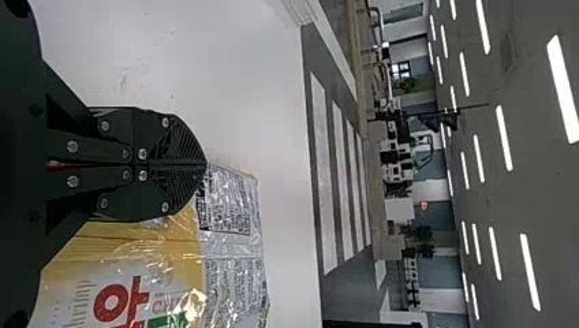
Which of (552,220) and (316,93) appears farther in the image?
(552,220)

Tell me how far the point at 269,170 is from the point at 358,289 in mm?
4590

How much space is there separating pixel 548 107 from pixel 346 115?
276.4cm

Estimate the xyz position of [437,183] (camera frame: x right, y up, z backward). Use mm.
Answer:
(6868, -1010, -14150)

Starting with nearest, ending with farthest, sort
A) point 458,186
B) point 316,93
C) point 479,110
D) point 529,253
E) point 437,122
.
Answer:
point 316,93 → point 529,253 → point 437,122 → point 479,110 → point 458,186

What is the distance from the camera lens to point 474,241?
9.69 m

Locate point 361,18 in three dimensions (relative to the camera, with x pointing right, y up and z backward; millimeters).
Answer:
(1805, 3888, -7952)

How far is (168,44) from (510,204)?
277.67 inches

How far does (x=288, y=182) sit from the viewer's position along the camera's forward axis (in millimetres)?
504

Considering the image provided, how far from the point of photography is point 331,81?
14.491 ft

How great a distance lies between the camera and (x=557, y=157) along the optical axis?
12.214 ft

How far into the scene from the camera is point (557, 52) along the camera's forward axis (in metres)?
3.38

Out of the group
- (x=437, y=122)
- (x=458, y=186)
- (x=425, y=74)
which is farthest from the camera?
(x=425, y=74)

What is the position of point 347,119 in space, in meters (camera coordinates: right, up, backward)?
(0.944, 0.763, -5.255)

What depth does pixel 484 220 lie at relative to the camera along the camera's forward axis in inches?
316.87

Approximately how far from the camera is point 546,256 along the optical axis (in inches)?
172.95

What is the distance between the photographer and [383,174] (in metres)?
8.92

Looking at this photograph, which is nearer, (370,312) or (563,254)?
(563,254)

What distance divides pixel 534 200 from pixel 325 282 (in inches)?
149.64

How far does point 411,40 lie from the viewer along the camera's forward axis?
13.76 m

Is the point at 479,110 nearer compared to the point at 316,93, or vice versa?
the point at 316,93

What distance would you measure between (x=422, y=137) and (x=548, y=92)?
325.71 inches

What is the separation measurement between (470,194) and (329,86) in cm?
760.5
